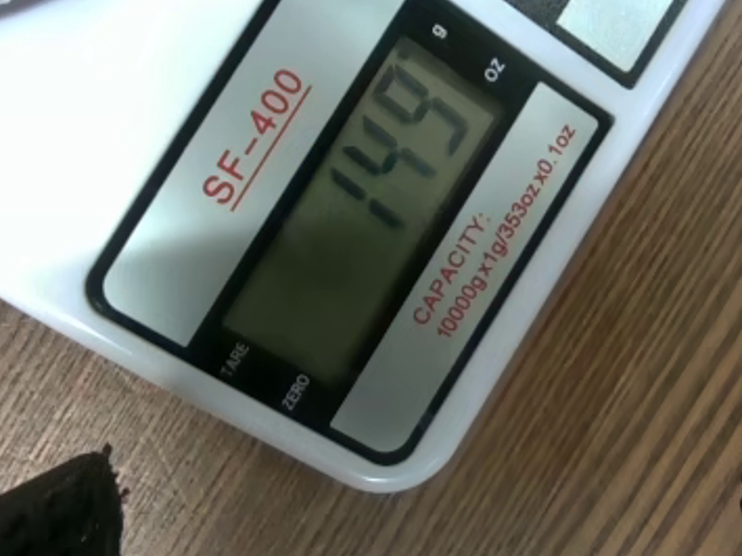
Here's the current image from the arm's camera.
### The display located at (308, 308) width? Answer in centimetres. Just the number.
1.9

### Longest side of the display located at (308, 308) — how long? Answer in centimetres. Just the number.
5.1

